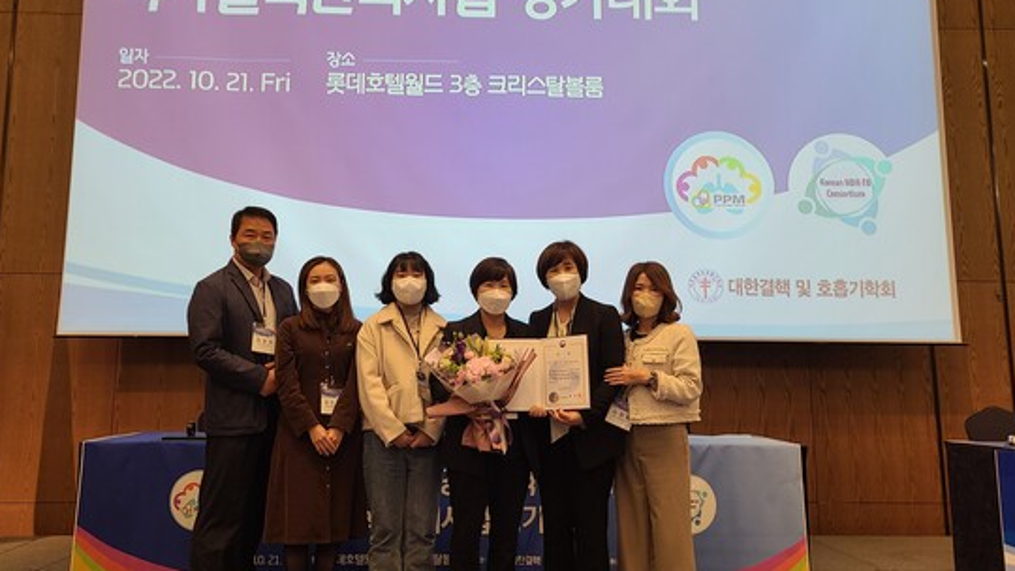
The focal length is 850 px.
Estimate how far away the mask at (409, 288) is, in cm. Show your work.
Endpoints: (392, 290), (425, 290)
Actual size ≈ 14.1 cm
Apparent size = 425 − 392 = 33 px
Distance = focal length × actual size ÷ apparent size = 850 × 14.1 ÷ 33 = 363.2 cm
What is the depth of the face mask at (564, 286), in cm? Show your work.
Endpoints: (547, 285), (581, 285)
Actual size ≈ 13.9 cm
Apparent size = 581 − 547 = 34 px
Distance = focal length × actual size ÷ apparent size = 850 × 13.9 ÷ 34 = 347.5 cm
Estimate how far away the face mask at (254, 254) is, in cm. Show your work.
Endpoints: (235, 253), (273, 253)
Actual size ≈ 16.1 cm
Apparent size = 273 − 235 = 38 px
Distance = focal length × actual size ÷ apparent size = 850 × 16.1 ÷ 38 = 360.1 cm
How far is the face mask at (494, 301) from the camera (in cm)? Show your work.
Endpoints: (476, 302), (512, 302)
Actual size ≈ 14.8 cm
Apparent size = 512 − 476 = 36 px
Distance = focal length × actual size ÷ apparent size = 850 × 14.8 ÷ 36 = 349.4 cm
